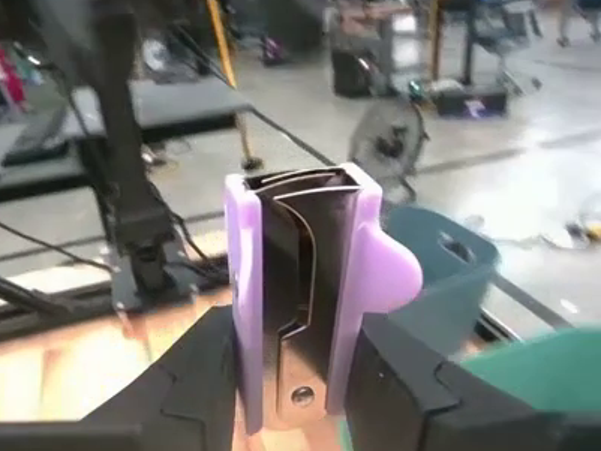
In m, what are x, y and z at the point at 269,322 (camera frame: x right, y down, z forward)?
(-0.006, 0.017, 0.085)

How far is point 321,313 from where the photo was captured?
87 millimetres

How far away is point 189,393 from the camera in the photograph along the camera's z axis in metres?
0.062

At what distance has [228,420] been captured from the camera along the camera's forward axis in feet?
0.264

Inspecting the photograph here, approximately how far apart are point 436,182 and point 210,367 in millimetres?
3291

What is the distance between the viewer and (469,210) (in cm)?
283.1

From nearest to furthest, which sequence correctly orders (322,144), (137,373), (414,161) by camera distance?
(137,373)
(414,161)
(322,144)

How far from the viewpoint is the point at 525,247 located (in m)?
2.450

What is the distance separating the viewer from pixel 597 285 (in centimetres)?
214.8

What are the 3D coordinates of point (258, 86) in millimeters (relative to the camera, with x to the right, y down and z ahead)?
(-526, -1694, 5930)

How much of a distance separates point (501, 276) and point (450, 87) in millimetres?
2658

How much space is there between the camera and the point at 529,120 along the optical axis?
4192 mm

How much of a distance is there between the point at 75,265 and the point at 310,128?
12.365 ft

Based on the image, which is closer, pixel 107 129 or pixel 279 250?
pixel 279 250

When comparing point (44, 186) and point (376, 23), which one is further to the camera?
point (376, 23)

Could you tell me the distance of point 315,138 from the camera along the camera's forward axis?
4.138m

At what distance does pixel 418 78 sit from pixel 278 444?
5004 millimetres

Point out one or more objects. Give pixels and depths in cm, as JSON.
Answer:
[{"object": "purple staple remover", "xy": [300, 286], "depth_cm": 8.3}]
